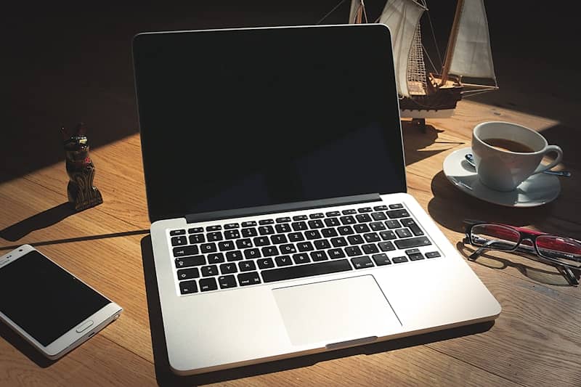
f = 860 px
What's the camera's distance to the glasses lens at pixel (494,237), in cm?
I'd say 96.2 centimeters.
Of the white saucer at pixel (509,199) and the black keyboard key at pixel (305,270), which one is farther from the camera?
It would be the white saucer.
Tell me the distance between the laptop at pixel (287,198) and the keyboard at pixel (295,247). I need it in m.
It comes to 0.075 meters.
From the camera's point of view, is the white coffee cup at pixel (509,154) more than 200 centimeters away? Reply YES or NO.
NO
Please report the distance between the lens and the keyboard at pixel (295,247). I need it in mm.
Somewhere near 880 millimeters.
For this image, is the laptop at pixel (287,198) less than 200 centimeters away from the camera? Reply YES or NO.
YES
